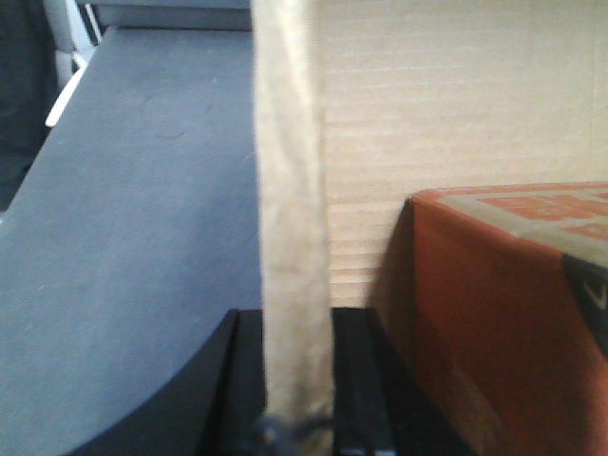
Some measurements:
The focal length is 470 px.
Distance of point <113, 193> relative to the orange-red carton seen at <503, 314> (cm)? 57.3
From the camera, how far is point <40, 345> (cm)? 47.6
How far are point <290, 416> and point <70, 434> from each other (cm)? 43.9
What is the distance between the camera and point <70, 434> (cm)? 42.1
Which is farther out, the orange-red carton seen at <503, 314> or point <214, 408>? orange-red carton seen at <503, 314>
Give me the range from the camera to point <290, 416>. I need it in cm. 7.0
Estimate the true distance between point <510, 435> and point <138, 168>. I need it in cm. 59.6
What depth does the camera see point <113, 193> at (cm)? 62.3
